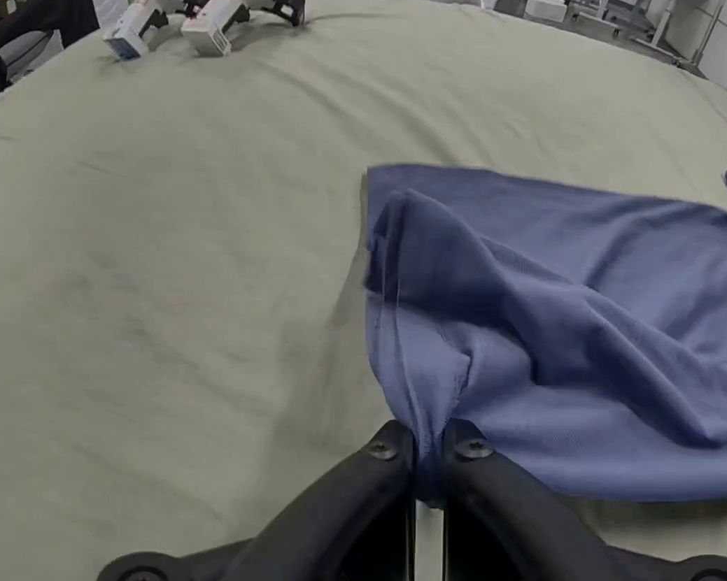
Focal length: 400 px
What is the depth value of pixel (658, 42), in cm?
~253.5 centimetres
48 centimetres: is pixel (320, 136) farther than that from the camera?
no
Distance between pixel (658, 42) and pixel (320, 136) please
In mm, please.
~4178 millimetres
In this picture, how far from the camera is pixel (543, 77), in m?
~0.502 metres
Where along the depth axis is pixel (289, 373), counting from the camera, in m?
~0.224 metres
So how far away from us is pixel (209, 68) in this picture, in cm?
~46.9 centimetres
